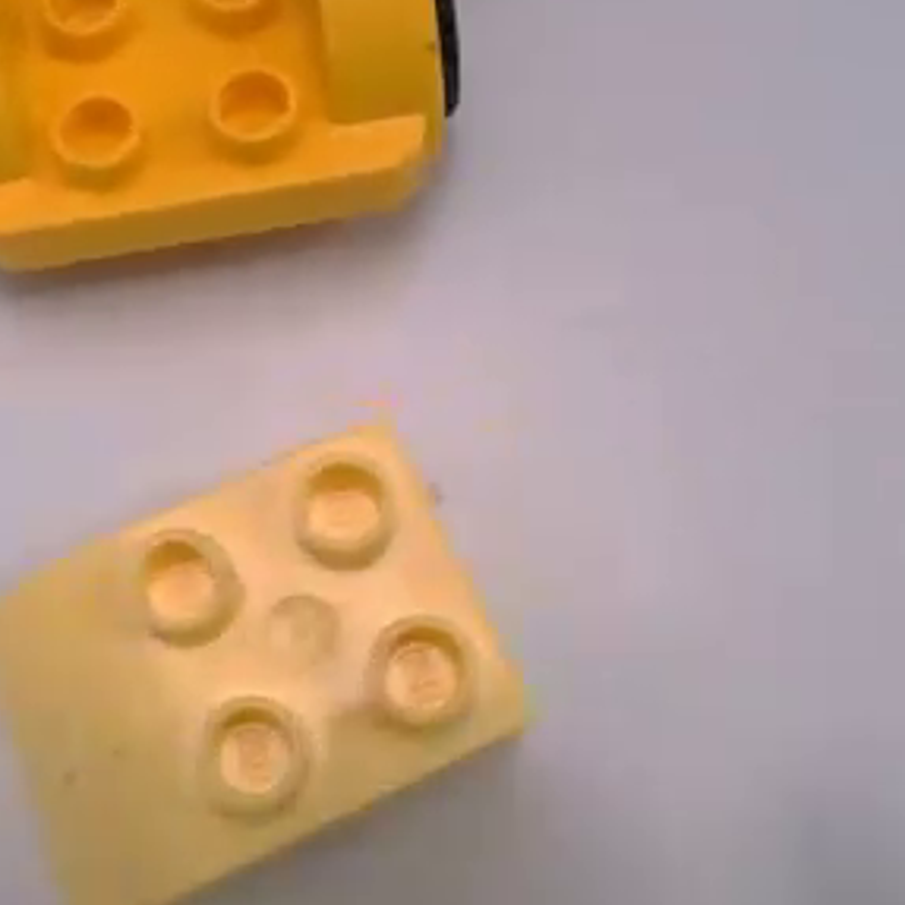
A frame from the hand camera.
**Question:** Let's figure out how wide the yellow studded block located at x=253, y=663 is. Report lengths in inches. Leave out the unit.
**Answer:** 1.2

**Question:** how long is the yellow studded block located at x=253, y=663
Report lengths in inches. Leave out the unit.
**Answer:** 1.8

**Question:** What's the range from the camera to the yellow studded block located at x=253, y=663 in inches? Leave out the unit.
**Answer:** 4.4

